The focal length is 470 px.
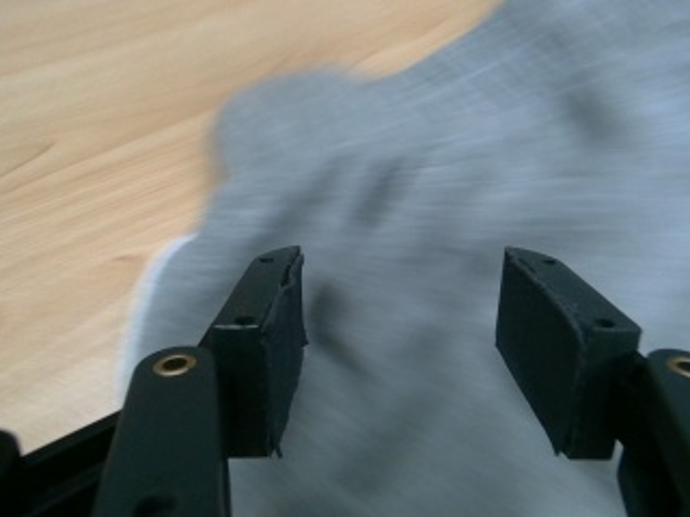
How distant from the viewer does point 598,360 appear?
0.069 meters

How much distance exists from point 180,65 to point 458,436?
0.171 metres

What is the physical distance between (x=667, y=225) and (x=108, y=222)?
0.174 metres

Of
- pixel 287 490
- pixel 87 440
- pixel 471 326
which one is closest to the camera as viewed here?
pixel 87 440

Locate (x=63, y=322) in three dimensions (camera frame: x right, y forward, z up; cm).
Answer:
(-8.1, 13.7, -1.8)

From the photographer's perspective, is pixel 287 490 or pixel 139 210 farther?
pixel 139 210

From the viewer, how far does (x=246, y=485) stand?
94 mm

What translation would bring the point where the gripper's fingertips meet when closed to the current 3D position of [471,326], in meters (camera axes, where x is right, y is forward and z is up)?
(0.023, 0.015, -0.011)

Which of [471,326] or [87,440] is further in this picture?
[471,326]

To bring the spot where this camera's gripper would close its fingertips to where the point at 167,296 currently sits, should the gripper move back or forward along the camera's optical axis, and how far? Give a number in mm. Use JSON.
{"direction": "forward", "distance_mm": 24}

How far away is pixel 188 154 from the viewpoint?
16.6cm

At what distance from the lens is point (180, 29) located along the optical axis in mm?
201

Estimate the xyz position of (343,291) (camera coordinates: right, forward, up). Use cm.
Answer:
(0.0, 13.6, -1.0)

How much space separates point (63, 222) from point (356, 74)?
0.384 ft

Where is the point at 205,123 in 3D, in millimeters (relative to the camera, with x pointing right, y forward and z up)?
(-51, 173, 50)

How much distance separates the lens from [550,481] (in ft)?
0.360

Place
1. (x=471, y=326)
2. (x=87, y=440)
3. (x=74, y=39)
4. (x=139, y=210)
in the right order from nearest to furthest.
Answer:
(x=87, y=440) → (x=471, y=326) → (x=139, y=210) → (x=74, y=39)

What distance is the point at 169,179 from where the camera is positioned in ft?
0.528

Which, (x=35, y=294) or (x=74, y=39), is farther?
(x=74, y=39)

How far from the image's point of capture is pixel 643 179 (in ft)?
0.472

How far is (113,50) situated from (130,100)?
3.3 centimetres

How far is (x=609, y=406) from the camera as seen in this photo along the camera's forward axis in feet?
0.233

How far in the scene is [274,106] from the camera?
0.172m

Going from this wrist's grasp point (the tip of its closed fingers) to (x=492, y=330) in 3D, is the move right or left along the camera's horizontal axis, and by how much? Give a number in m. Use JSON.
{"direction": "right", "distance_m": 0.028}

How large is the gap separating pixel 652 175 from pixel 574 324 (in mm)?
102

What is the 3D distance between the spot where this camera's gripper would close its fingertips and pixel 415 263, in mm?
28

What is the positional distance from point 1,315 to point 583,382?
153mm
